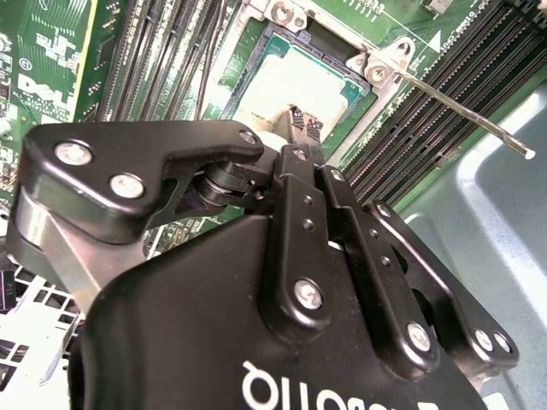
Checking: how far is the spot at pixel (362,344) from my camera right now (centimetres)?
I'd say 7.4 centimetres.

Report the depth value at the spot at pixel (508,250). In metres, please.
Depth: 0.136 metres.

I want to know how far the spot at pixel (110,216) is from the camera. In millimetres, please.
70 millimetres.

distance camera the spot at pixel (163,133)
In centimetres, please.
Around 9.7 centimetres.

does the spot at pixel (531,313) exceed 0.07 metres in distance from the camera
Yes.

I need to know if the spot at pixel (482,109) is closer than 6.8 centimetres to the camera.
No.

